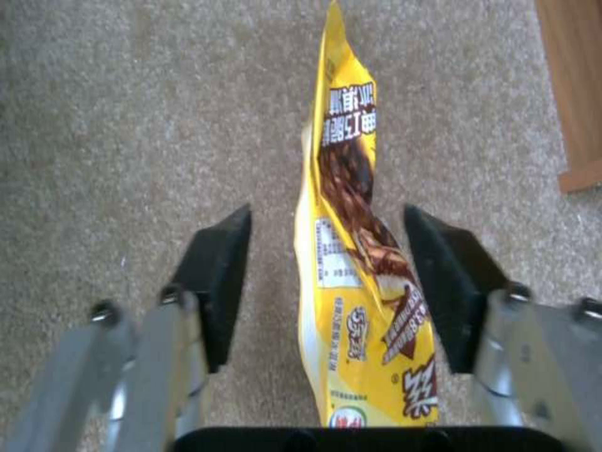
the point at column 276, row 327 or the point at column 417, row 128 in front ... the point at column 276, row 327
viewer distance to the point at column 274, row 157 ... 0.202m
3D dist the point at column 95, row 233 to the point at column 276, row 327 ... 0.113m
